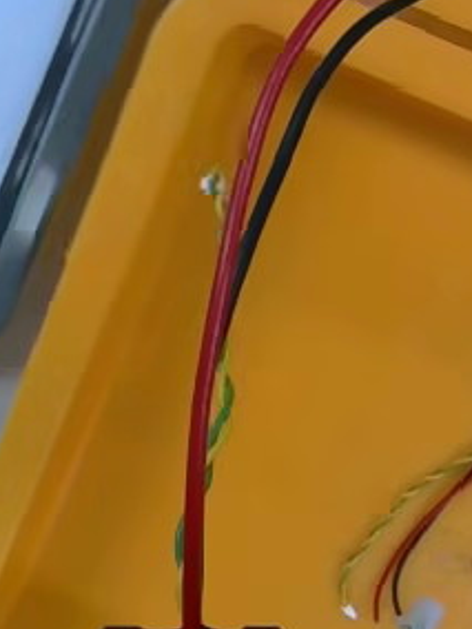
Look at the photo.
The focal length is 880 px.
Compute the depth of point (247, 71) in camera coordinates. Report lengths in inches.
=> 10.3in
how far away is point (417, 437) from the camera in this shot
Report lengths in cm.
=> 31.4cm
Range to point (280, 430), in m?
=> 0.319m
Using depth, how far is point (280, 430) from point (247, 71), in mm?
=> 129mm
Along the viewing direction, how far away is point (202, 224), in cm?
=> 29.7cm
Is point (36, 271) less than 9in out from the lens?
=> No
